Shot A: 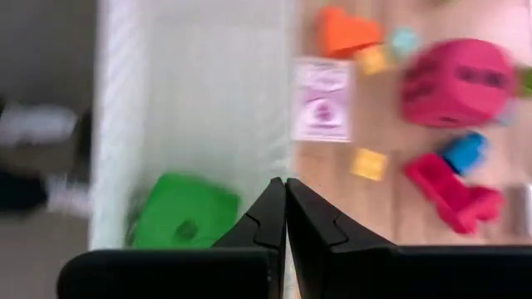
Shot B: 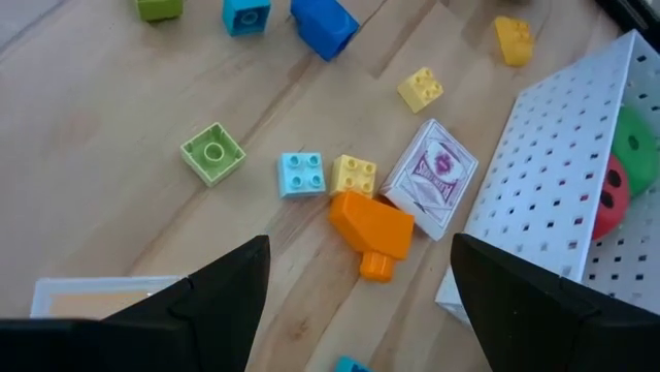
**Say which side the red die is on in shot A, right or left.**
right

